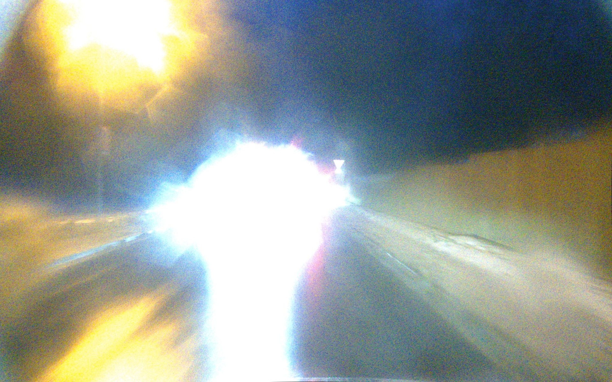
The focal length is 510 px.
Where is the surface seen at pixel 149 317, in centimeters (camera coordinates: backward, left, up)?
(-613, 193, -148)

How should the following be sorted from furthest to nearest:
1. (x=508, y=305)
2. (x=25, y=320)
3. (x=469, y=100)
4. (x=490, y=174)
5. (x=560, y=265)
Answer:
(x=469, y=100)
(x=490, y=174)
(x=560, y=265)
(x=508, y=305)
(x=25, y=320)

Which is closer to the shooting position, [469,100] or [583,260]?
[583,260]

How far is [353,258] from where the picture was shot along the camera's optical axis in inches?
434

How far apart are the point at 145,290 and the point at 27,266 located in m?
2.59

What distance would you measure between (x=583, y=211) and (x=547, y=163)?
148 cm

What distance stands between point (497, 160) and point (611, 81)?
2767 cm

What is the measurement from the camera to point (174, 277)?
8500mm

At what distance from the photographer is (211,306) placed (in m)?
6.62

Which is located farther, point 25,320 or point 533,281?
point 533,281

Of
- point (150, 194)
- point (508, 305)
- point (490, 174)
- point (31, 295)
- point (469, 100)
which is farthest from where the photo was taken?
point (150, 194)

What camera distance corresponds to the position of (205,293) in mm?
7257

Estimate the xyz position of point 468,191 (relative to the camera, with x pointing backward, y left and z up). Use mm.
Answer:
(-14064, -4298, -94)

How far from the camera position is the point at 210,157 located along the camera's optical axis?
1571 inches

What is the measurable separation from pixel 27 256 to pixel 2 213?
14.7 m

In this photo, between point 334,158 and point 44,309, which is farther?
point 334,158

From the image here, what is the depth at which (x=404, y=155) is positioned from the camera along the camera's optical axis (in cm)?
4007

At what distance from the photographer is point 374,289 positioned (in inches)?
309

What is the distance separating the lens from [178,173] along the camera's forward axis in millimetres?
55307

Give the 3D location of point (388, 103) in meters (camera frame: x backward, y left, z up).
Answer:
(-53.45, -8.02, 8.31)

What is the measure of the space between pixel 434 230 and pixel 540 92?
27680 millimetres

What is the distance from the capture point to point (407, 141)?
37291mm

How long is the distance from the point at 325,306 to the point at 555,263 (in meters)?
4.36
